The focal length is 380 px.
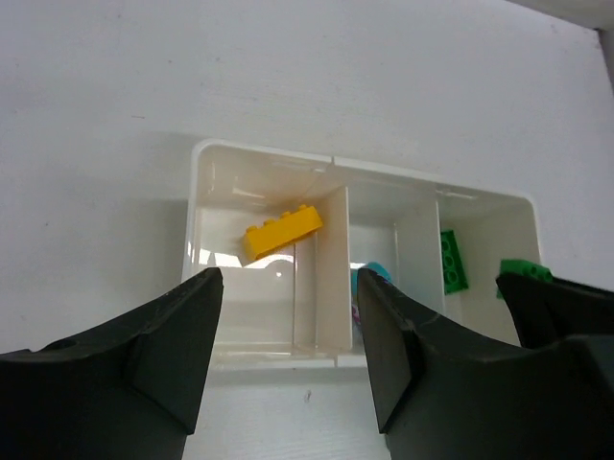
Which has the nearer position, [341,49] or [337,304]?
[337,304]

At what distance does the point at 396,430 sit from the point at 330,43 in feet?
1.37

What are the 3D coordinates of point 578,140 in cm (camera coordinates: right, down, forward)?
(39.2, -13.9, 54.1)

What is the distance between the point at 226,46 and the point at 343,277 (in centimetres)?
25.7

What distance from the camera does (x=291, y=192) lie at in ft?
1.01

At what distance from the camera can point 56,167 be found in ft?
0.95

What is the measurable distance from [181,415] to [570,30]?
0.79 m

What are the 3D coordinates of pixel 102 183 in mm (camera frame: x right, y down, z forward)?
(-166, -42, 298)

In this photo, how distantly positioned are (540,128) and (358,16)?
29.5 cm

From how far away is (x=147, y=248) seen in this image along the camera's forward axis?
29.8cm

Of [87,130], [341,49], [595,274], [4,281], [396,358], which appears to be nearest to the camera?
[396,358]

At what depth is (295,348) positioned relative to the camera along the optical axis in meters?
0.32

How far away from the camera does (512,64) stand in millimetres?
528

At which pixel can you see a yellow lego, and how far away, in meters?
(280, 231), 0.303 meters

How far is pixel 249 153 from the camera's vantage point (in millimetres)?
254

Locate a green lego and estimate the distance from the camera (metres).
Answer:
(453, 261), 0.380 metres

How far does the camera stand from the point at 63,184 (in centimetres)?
28.8

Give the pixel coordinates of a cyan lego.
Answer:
(379, 269)

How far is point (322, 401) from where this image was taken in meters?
0.32

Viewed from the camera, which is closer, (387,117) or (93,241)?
(93,241)
